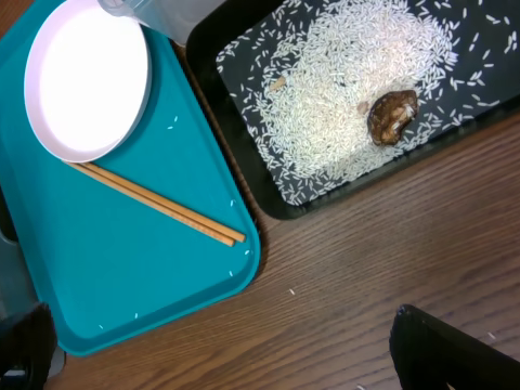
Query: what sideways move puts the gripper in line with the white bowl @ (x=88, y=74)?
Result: About 15.7 cm left.
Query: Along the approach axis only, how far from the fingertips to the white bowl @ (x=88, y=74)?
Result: About 35.4 cm, forward only.
